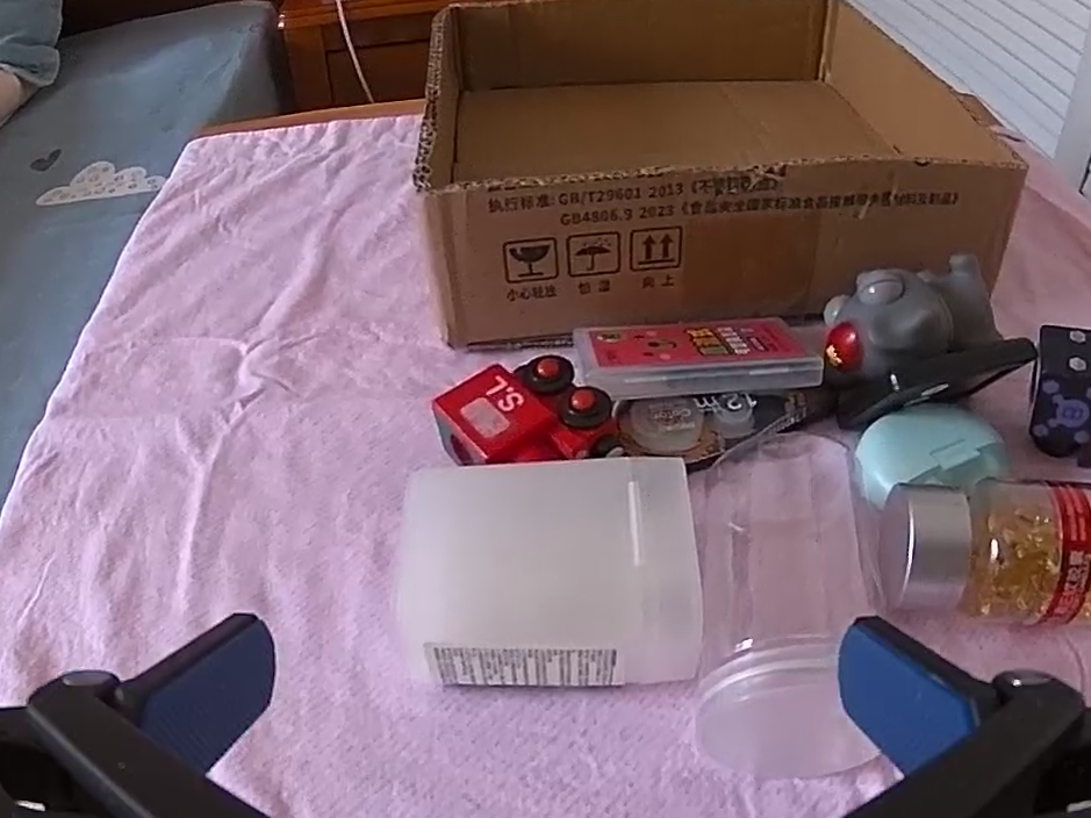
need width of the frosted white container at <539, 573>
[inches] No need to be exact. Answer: 3 in
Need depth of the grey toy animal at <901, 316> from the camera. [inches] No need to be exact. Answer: 11 in
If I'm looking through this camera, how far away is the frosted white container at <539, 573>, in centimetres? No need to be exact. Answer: 22 cm
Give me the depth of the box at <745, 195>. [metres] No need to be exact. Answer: 0.31 m
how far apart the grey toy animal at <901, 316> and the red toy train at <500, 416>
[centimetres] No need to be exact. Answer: 14 cm
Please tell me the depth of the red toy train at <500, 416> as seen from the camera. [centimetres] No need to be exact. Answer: 29 cm
